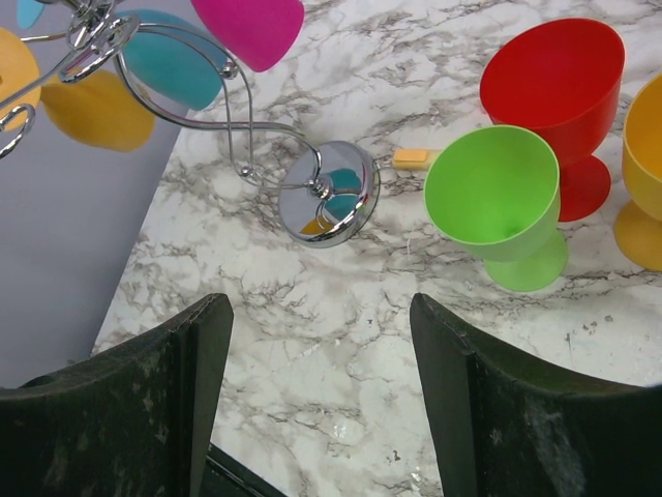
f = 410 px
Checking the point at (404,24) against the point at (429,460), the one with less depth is the point at (429,460).
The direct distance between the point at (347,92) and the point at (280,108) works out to 4.8 in.
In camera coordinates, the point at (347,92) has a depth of 22.9 in.
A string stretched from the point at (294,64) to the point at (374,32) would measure 5.8 in.
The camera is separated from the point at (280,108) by 25.5 in.
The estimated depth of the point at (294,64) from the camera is 26.2 in.
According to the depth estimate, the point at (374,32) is 23.3 in from the camera.
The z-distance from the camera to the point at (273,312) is 20.9 in.
